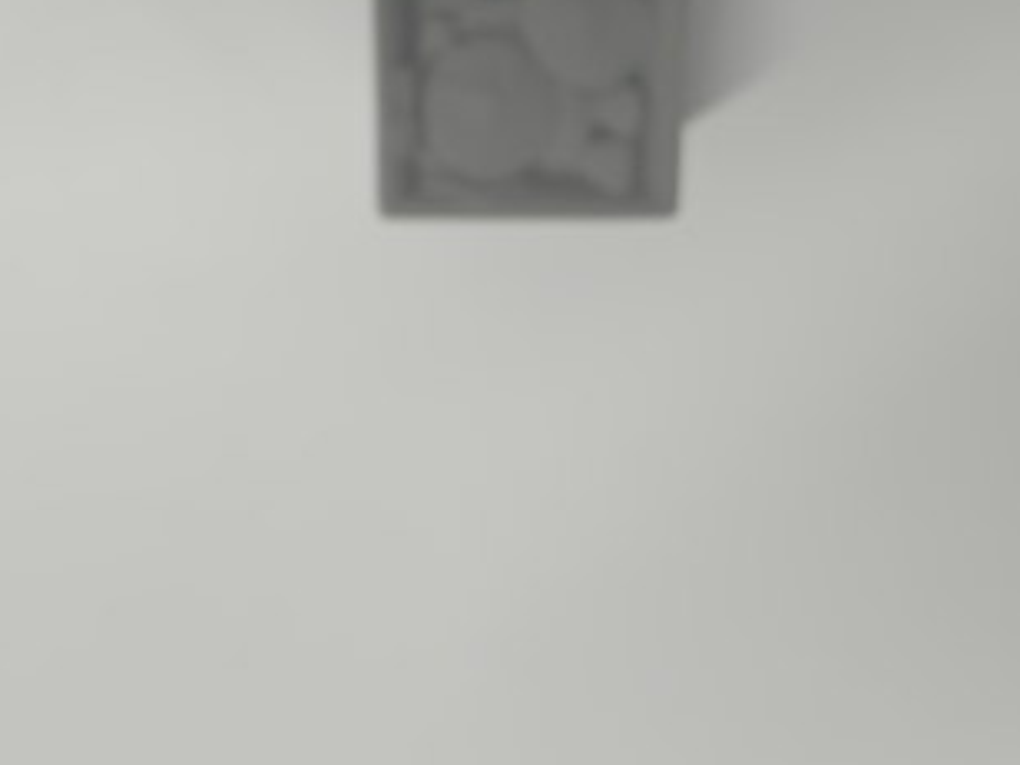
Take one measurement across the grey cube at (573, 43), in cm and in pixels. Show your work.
Physical size ≈ 5.2 cm
Endpoints: (379, 43), (683, 43)
Apparent size = 683 − 379 = 304 px
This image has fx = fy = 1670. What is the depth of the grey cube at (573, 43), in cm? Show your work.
Distance from the camera = focal length × physical size / apparent size = 1670 × 5.2 / 304 = 28.6 cm
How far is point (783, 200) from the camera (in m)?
0.350
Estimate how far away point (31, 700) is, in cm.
38.7
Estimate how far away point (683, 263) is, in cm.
35.4
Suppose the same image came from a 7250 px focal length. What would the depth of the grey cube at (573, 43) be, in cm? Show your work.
Distance from the camera = focal length × physical size / apparent size = 7250 × 5.2 / 304 = 124.0 cm
